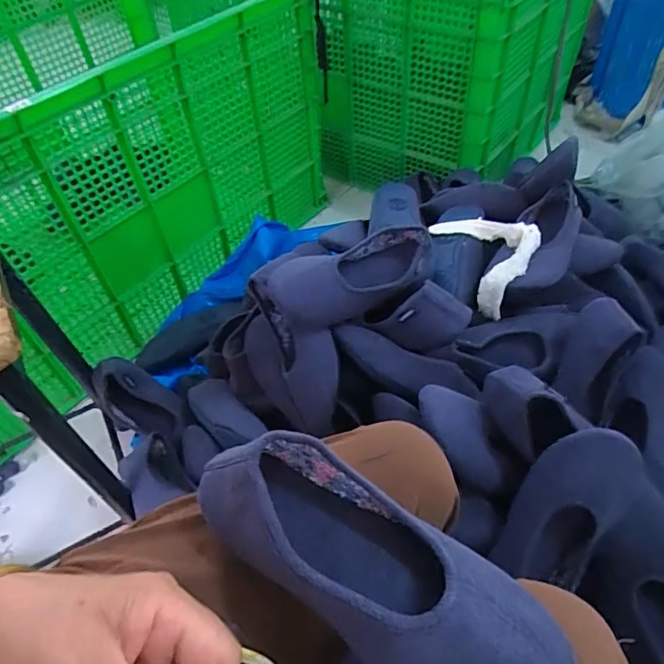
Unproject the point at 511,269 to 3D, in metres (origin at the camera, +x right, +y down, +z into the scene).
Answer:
(0.244, -0.085, 0.690)

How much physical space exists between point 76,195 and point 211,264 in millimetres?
397

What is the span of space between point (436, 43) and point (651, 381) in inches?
31.78

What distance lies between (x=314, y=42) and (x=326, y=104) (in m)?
0.164

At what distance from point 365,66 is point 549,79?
1.635 feet

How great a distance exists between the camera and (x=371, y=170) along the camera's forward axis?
1398 millimetres

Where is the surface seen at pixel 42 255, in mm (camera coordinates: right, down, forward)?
(-485, -127, 847)

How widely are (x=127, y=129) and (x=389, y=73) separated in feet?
2.031

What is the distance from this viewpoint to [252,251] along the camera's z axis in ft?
3.840

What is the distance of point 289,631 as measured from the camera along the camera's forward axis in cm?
37.0

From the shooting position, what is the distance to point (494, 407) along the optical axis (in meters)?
0.581

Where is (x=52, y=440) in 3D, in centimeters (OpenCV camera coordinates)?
(-30.8, 11.9, 55.7)

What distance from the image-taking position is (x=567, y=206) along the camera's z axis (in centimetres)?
77.3

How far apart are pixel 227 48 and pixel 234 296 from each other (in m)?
0.470

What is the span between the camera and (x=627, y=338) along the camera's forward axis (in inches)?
24.39

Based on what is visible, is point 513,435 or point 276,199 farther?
point 276,199

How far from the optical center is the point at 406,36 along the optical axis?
1.084 m

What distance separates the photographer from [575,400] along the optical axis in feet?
2.149

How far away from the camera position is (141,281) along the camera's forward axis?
102.0 cm

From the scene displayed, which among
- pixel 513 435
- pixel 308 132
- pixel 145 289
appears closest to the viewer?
pixel 513 435

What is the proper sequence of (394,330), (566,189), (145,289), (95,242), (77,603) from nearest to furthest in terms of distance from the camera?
1. (77,603)
2. (394,330)
3. (566,189)
4. (95,242)
5. (145,289)

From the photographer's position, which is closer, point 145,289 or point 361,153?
point 145,289

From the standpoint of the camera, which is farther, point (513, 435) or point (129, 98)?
point (129, 98)
